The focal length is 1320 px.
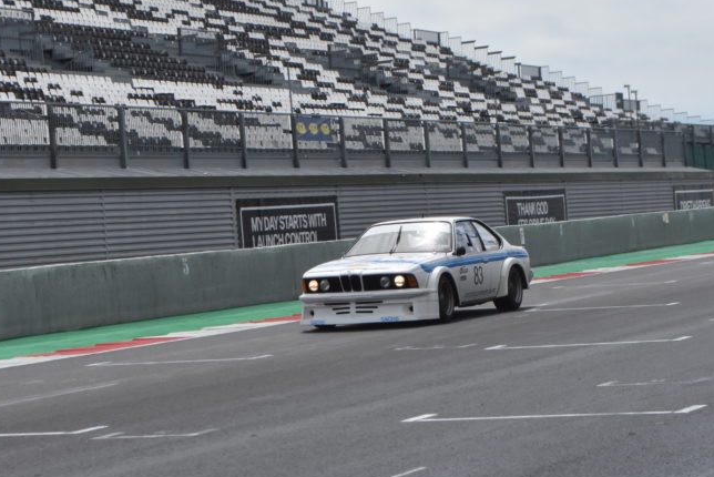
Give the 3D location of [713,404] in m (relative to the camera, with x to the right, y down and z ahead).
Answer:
(2.51, 1.17, 9.24)

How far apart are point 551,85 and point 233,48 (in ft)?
74.6

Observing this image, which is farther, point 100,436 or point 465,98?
point 465,98

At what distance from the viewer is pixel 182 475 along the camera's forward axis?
780 centimetres

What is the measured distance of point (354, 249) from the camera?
61.9 feet

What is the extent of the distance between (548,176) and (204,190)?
1552cm

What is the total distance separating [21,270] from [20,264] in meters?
3.94

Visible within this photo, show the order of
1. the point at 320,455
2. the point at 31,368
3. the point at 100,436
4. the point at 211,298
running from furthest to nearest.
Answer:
the point at 211,298, the point at 31,368, the point at 100,436, the point at 320,455

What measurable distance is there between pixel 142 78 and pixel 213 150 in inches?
512

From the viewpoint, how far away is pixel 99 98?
3697cm

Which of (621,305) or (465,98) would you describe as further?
(465,98)

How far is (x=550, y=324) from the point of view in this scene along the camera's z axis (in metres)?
16.6

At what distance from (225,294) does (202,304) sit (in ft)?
2.37

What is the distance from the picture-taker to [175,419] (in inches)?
404

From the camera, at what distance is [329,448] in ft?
27.5

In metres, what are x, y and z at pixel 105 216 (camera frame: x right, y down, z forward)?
(-4.83, -0.41, 25.40)

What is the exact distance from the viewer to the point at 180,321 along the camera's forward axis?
2169 centimetres

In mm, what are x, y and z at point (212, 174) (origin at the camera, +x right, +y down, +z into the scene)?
(-3028, -1333, 27657)

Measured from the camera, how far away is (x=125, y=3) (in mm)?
50568

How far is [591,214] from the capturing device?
42.7m

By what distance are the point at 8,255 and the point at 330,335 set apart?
334 inches

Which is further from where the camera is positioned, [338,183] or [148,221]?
[338,183]

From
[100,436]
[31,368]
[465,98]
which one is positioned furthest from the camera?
[465,98]
